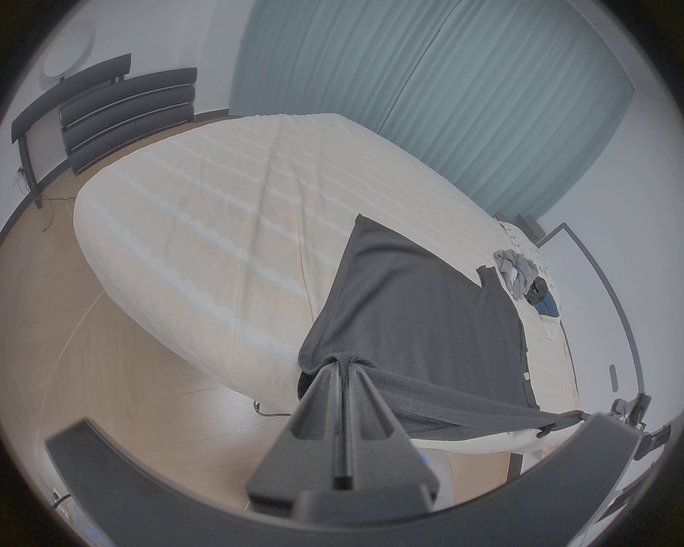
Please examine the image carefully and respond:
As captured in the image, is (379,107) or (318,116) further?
(379,107)

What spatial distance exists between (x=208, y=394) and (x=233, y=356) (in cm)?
44.3

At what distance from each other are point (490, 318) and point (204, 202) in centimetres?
63.3

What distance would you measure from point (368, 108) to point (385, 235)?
1.558m

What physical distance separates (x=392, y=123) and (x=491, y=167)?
0.932m

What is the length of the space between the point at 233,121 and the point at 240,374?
0.696 meters

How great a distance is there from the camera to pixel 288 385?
17.6 centimetres

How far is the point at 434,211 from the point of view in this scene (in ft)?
1.889

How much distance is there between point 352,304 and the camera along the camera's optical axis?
0.244m

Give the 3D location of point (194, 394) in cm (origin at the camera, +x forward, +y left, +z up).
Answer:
(38.6, 42.0, -34.5)

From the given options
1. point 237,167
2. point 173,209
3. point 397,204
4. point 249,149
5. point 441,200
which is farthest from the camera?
point 441,200

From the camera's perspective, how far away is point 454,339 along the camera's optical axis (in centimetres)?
28.3

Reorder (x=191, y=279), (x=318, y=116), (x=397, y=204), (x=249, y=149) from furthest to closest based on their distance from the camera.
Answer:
(x=318, y=116)
(x=397, y=204)
(x=249, y=149)
(x=191, y=279)

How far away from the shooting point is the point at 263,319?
0.193 metres

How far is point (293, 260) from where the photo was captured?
0.824ft

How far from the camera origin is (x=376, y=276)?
28.9 cm

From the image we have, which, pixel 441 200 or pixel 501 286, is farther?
pixel 441 200

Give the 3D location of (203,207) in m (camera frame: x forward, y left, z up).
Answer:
(0.234, 0.209, 0.102)

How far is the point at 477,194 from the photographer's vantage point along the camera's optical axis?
4.462ft

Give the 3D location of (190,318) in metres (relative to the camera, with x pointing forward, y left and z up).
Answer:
(0.165, 0.164, -0.048)

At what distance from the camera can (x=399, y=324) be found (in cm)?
25.6

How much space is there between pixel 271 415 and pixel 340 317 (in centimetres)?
47.2
